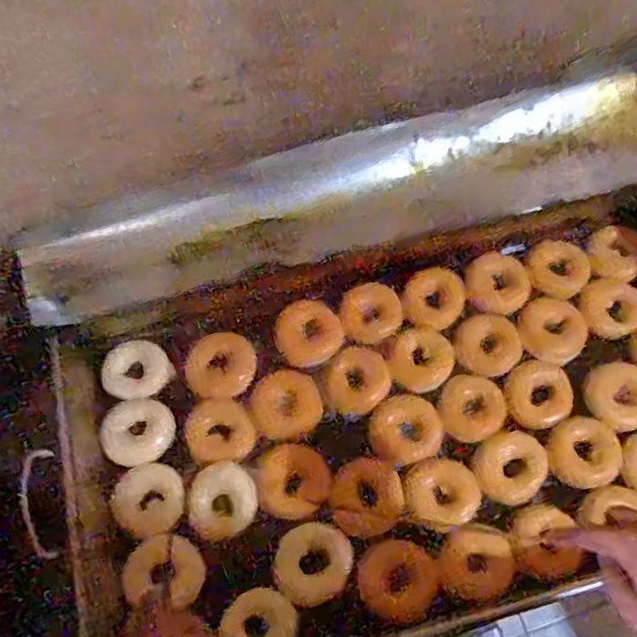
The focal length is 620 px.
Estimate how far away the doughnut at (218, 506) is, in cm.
79.3
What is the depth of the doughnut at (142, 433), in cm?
81.3
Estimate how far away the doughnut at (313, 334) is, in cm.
86.9
